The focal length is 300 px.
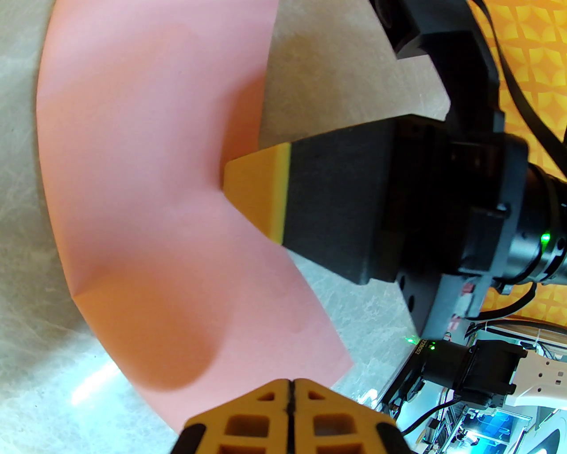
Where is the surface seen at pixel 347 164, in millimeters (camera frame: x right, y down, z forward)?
(21, -24, 92)

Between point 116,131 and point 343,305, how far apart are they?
0.573 feet

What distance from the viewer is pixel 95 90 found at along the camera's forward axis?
0.08 meters

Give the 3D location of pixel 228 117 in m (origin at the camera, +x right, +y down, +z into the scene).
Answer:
(-0.024, -0.053, 0.122)

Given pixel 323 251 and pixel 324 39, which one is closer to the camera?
pixel 323 251

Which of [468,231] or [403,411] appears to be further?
[403,411]

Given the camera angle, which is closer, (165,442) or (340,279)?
(165,442)

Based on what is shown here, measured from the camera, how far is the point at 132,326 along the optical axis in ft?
0.35

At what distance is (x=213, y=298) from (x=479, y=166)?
11.9cm

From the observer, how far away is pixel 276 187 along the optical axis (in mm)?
98

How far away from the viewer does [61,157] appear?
0.08 metres

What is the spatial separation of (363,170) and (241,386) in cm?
12.9

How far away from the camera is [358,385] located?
246 mm

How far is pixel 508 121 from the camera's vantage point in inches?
13.65

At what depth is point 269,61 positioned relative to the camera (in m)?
0.13

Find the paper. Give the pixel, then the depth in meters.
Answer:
[145, 177], 0.103 meters

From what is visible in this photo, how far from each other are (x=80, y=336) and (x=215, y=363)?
0.07 metres

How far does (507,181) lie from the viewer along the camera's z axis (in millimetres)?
62
